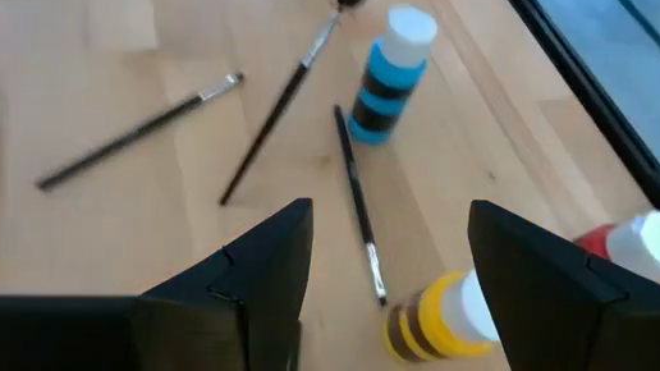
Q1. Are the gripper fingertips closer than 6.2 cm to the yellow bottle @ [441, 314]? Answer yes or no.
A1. No.

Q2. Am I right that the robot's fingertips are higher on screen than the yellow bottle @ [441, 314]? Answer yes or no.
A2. Yes.

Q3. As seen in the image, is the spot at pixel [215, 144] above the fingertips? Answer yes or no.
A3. Yes.

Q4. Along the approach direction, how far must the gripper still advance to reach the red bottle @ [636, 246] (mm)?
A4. 60 mm.

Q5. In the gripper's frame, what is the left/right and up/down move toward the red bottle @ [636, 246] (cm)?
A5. Right 11.6 cm, then down 4.9 cm.

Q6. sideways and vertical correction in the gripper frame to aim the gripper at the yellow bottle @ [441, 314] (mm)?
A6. Right 26 mm, then down 64 mm.

